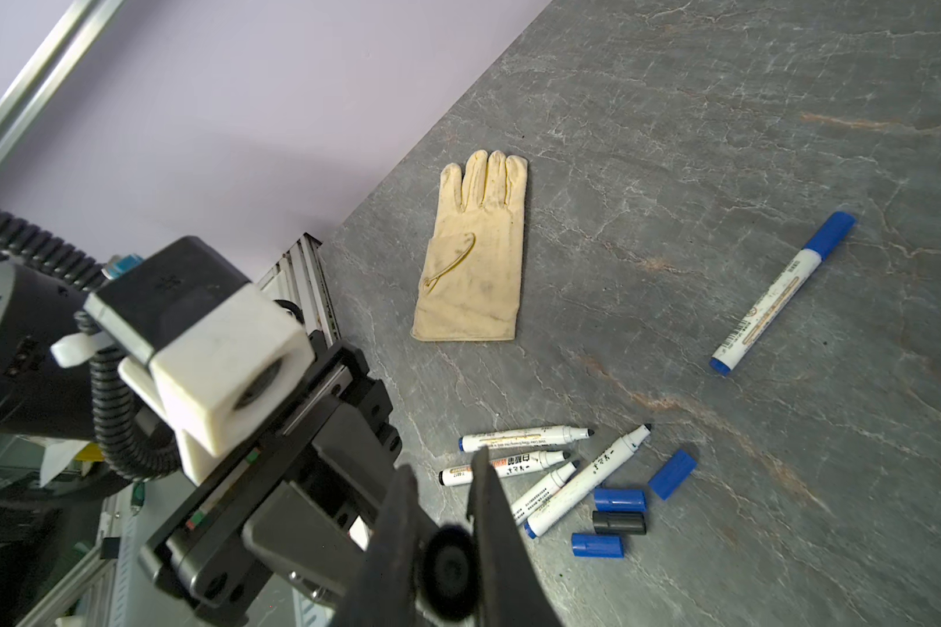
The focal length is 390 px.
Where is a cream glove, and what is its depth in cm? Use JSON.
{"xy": [468, 303], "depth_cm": 44.0}
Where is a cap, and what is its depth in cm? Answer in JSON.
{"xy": [588, 545], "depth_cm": 28.1}
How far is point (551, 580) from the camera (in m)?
0.29
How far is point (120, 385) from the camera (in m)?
0.13
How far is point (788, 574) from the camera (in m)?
0.23
